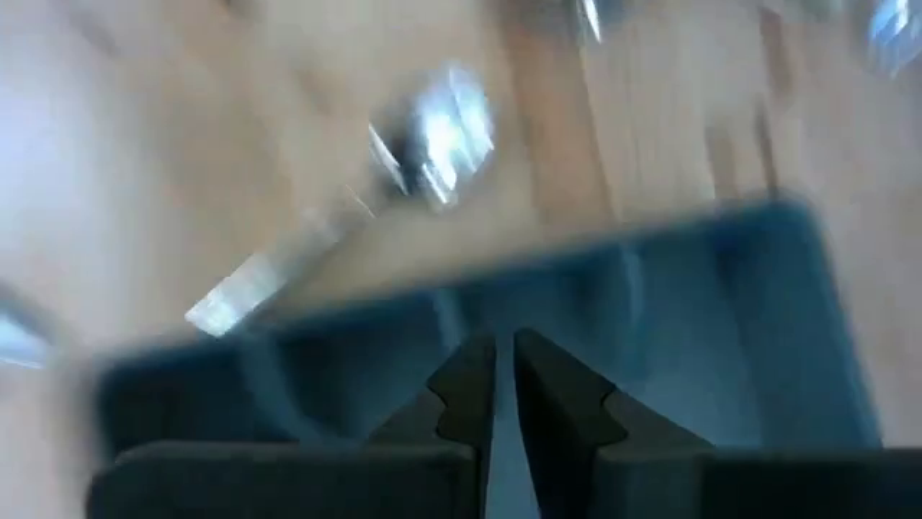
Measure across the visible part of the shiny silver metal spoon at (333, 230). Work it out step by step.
Actual size ≈ 15.1 cm
Endpoints: (209, 333), (487, 104)
Size in the image = √((487 - 209)² + (333 - 104)²) = 360 px
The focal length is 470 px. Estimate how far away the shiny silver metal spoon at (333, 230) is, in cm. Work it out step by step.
Distance from the camera = focal length · actual size / size in the image = 470 · 15.1 / 360 = 19.7 cm
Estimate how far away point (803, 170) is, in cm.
19.9
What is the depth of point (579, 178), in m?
0.198
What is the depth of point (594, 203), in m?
0.197
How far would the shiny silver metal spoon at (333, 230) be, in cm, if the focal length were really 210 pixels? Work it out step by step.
Distance from the camera = focal length · actual size / size in the image = 210 · 15.1 / 360 = 8.8 cm
